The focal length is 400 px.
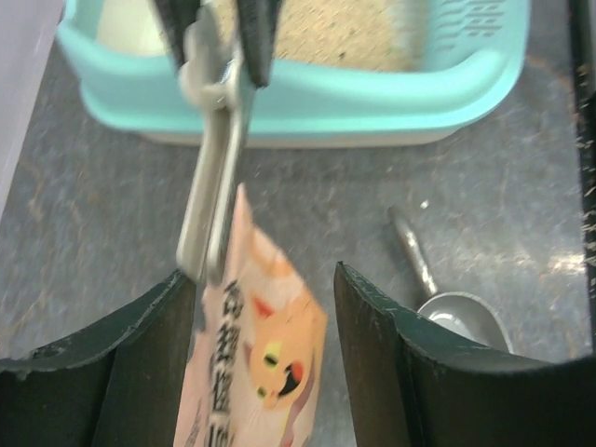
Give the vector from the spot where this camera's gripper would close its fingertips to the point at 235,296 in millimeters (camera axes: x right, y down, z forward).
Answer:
(-33, 33, 137)

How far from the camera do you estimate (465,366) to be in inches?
2.47

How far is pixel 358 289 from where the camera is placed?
119 mm

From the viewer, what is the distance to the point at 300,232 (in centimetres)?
45.9

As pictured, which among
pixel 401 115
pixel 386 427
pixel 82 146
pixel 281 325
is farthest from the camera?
pixel 82 146

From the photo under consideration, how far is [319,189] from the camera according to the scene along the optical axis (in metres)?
0.47

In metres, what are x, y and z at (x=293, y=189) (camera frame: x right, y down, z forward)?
(-0.006, -0.040, 0.474)

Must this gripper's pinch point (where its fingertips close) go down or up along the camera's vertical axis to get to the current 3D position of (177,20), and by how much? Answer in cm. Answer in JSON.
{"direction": "up", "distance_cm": 8.6}

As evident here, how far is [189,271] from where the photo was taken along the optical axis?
0.13m

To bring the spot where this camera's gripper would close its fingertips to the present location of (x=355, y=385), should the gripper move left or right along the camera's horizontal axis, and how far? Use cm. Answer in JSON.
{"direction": "right", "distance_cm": 2.9}

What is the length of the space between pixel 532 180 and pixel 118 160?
1.620 feet

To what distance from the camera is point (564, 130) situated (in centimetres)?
44.7

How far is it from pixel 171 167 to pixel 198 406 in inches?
12.12

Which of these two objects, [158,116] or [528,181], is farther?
[528,181]

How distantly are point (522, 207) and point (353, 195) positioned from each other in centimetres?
17.4

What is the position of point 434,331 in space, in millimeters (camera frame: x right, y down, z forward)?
(30, 24, 91)

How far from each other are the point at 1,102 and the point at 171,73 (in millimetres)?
353

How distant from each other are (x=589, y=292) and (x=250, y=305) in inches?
12.95

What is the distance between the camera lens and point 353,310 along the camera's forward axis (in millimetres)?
119

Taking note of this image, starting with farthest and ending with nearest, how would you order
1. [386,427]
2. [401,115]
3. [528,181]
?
[528,181] > [401,115] > [386,427]

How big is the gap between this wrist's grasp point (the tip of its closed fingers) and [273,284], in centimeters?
19.0

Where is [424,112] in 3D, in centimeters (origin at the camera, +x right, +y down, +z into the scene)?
(11.2, -10.0, 36.8)

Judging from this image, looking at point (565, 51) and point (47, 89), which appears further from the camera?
point (47, 89)

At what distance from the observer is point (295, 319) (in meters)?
0.34

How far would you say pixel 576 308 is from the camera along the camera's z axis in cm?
40.0

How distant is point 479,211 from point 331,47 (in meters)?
0.26

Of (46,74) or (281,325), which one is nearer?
(281,325)
